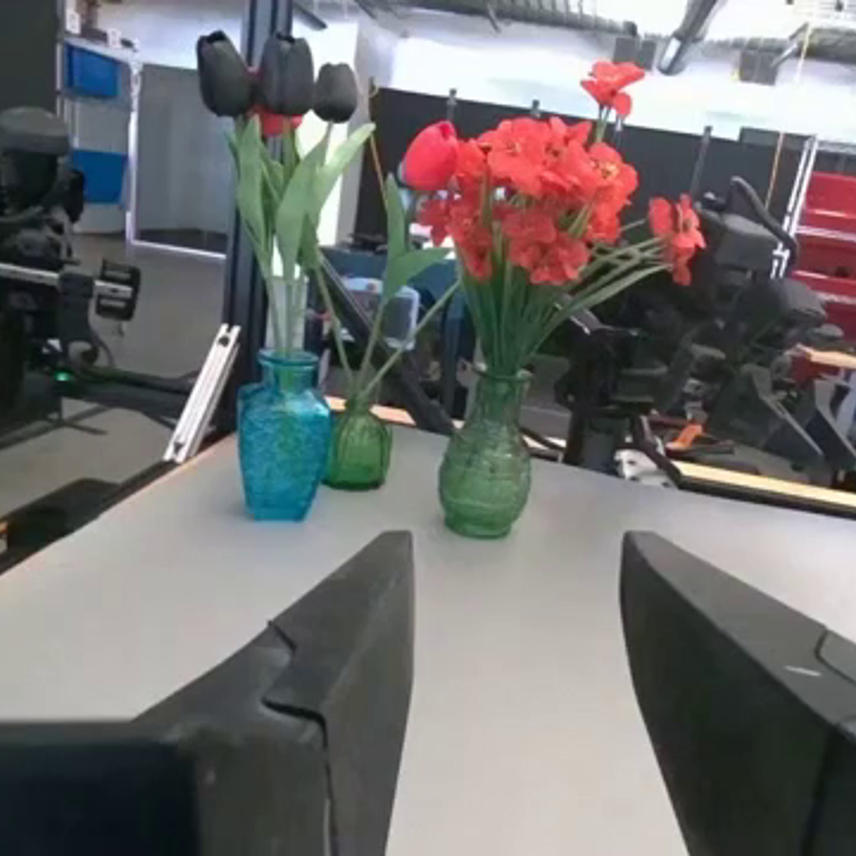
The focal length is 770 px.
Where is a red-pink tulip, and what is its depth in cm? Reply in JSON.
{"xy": [426, 155], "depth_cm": 50.4}
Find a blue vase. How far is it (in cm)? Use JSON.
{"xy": [286, 441], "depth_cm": 56.1}
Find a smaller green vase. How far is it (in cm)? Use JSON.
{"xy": [357, 445], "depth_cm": 66.8}
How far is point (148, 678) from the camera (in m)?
0.39
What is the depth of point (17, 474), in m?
2.60
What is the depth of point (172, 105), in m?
4.79
